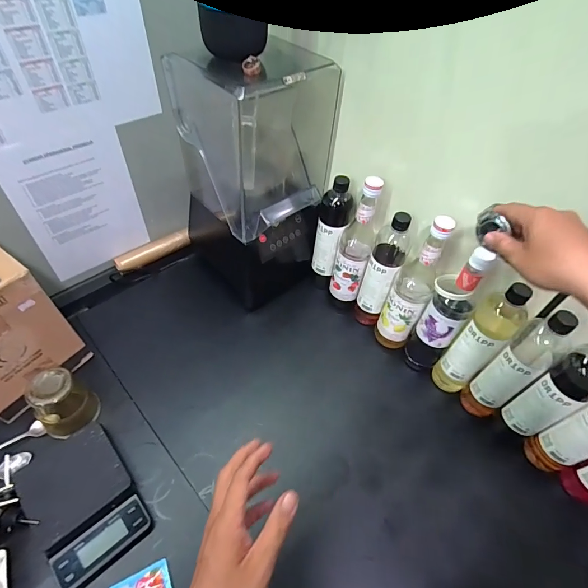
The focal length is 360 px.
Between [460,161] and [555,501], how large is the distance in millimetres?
602

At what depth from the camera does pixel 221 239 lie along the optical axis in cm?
89.0

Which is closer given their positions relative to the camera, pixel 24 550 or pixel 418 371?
pixel 24 550

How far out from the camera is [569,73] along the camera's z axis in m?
0.413

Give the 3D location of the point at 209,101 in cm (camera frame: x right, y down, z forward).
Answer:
(-12.9, -29.4, 54.9)

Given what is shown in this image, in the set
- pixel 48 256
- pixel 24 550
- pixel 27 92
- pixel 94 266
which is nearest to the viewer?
pixel 24 550

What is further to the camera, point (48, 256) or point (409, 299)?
point (48, 256)

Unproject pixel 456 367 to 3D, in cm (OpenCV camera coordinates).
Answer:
(29.7, 13.5, 65.9)

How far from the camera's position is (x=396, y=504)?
0.576m

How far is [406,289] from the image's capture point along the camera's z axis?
65.0cm

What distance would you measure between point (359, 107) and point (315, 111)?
102 mm

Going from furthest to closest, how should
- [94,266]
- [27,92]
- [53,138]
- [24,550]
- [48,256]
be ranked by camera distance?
[94,266] → [48,256] → [53,138] → [27,92] → [24,550]

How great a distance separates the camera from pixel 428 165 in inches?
23.22

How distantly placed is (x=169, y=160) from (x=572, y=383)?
2.776ft

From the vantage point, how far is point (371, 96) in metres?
0.576

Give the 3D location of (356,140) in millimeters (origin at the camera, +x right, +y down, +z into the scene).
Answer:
(111, -272, 640)

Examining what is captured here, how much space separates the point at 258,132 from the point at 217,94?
0.170m

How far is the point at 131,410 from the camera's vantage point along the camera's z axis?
64.9cm

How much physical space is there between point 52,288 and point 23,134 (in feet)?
1.092

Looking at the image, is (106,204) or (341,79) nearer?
(341,79)

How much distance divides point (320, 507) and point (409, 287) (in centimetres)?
39.8

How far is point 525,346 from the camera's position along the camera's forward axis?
1.931ft

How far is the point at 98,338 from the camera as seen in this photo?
2.483 ft
